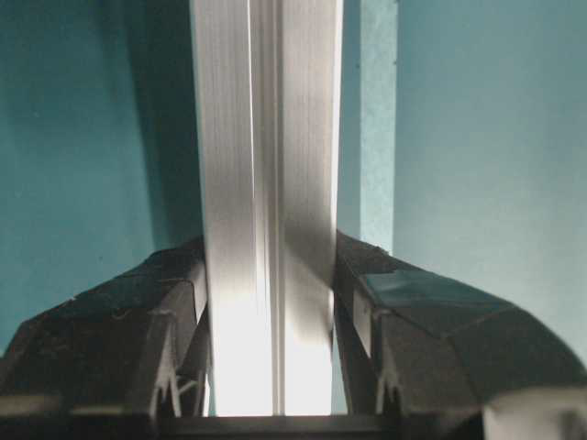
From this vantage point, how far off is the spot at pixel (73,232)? about 0.214 m
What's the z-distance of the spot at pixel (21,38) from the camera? about 0.193 m
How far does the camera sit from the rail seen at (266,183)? about 0.123 m
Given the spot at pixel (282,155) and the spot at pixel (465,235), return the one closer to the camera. the spot at pixel (282,155)
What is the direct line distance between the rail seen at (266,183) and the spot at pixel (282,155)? about 0.007 m
